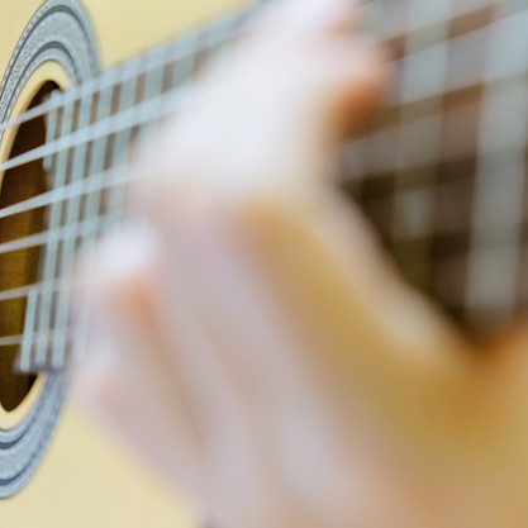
> Do you think the sound hole or the fret wire @ x=70, y=245 is closer to the camera?
the fret wire
> What does the fret wire @ x=70, y=245 measure lengthwise?
approx. 5.2 centimeters
> what's the real distance the fret wire @ x=70, y=245 to the sound hole @ x=14, y=262
approx. 9.0 centimeters
